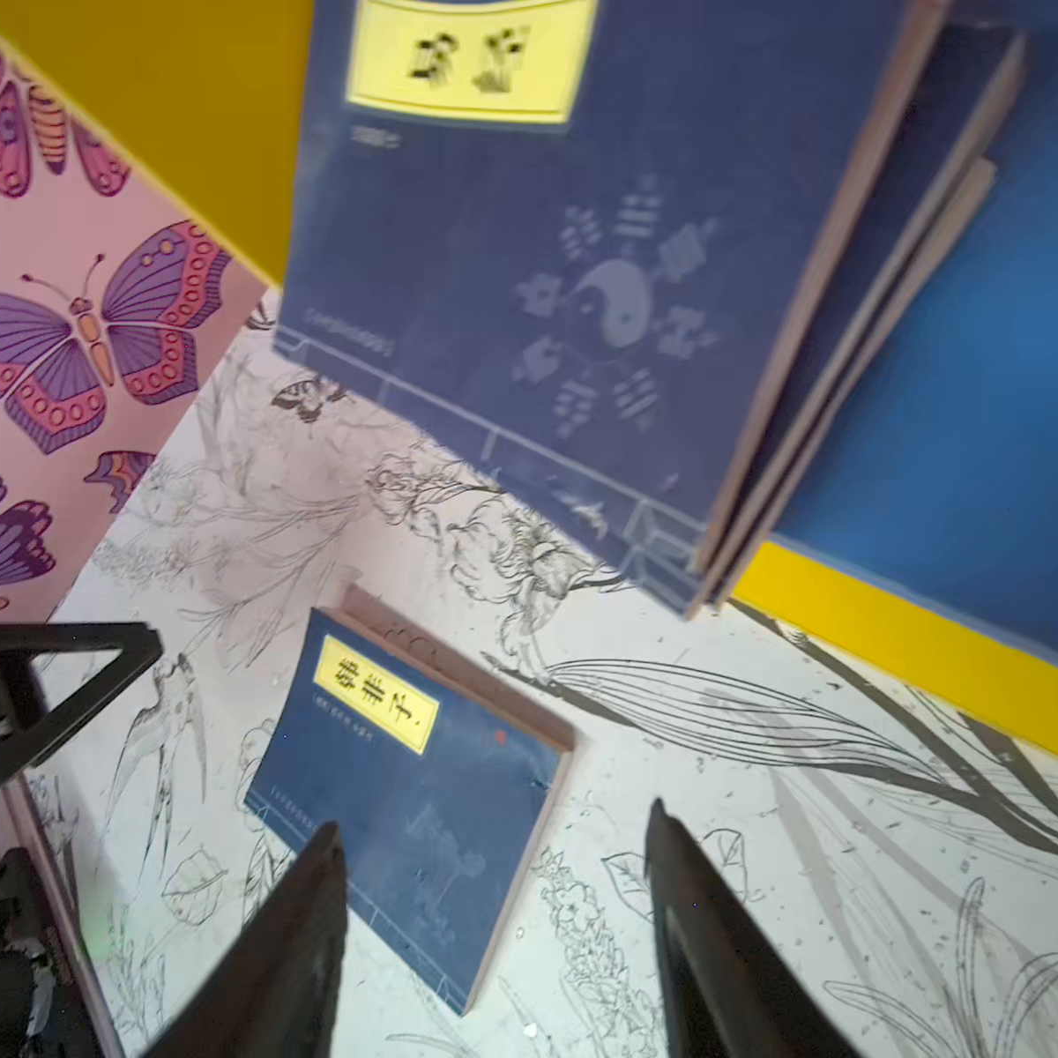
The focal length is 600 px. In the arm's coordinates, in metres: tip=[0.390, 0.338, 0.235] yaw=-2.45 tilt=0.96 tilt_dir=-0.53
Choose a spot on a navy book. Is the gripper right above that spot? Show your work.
Navy book: pixel (588, 182)
Where the gripper would land: (697, 810)
Error right in the picture ~ 0.023 m (measured in the arm's xy plane; from this camera angle, the point appears left of the landing spot)
Error up in the picture ~ 0.143 m
Picture right, in the arm's axes = (cos(yaw), sin(yaw)) = (cos(-2.45), sin(-2.45)) = (-0.770, -0.638)
Picture up, in the arm's axes = (-sin(yaw), cos(yaw)) = (0.638, -0.770)
Move = error right * picture right + error up * picture up = 0.023 * (-0.770, -0.638) + 0.143 * (0.638, -0.770) = (0.074, -0.125) m
Target = tip + move = (0.390, 0.338) + (0.074, -0.125) = (0.464, 0.213) m
Distance to move = sqrt(0.074**2 + (-0.125)**2) = 0.145 m
Lined up (within 0.02 m)? 0.145 >= 0.02, so no
